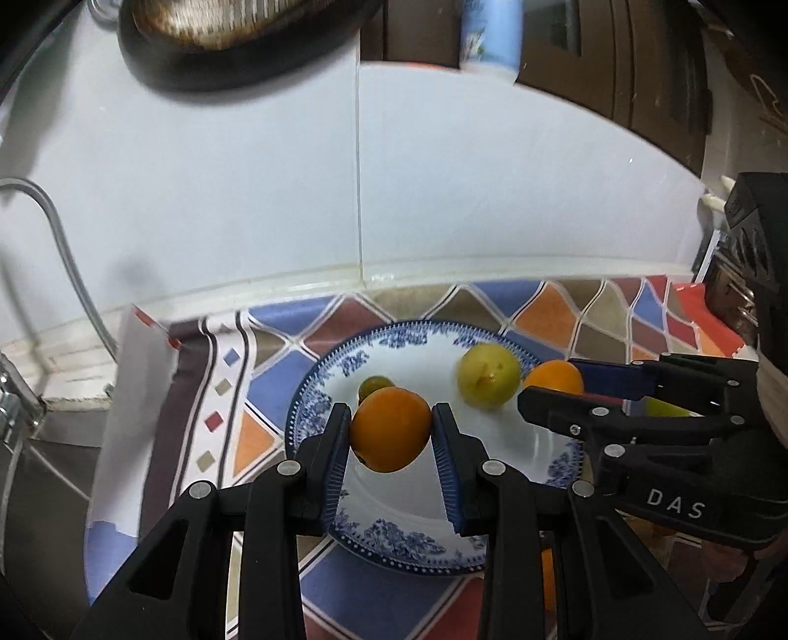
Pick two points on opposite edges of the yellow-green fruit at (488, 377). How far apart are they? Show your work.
Actual size ~ 4.7 cm
Opposite edges: (488, 343), (488, 408)
Size in the image = 408 - 343 = 65 px
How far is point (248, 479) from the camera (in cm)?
17.3
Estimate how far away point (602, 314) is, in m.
0.317
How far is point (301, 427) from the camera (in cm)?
19.6
